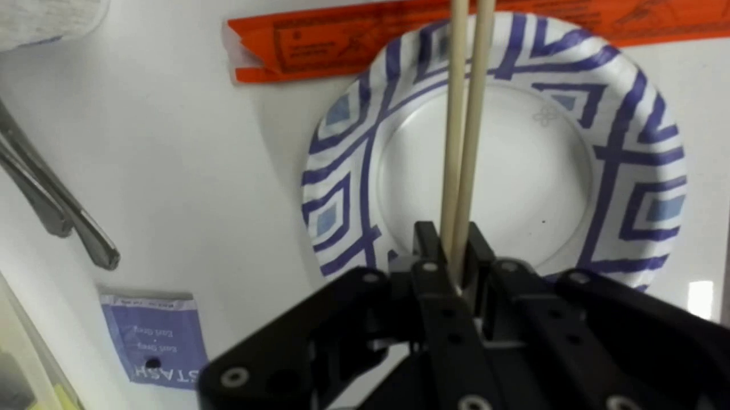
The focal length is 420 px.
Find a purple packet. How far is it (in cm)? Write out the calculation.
Position in the image: (153, 325)
Endpoints: (112, 339), (203, 344)
Span in the image = √((203 - 112)² + (344 - 339)²) = 91 px
Real span ≈ 6.2 cm
Distance = focal length · real span / span in the image = 420 · 6.2 / 91 = 28.6 cm
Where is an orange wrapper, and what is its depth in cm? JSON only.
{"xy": [325, 41], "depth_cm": 17.8}
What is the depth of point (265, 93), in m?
0.20
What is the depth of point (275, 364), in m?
0.09
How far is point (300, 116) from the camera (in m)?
0.20
